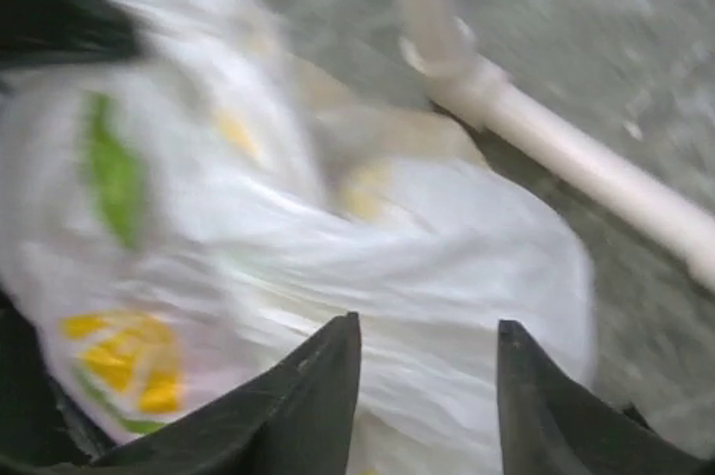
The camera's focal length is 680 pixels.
The lateral offset of the bag seen at (215, 205) from the gripper fingertips is 5.7 cm left.
Along where the gripper points, the separation between its tips and the bag seen at (215, 205) is 4.2 cm.
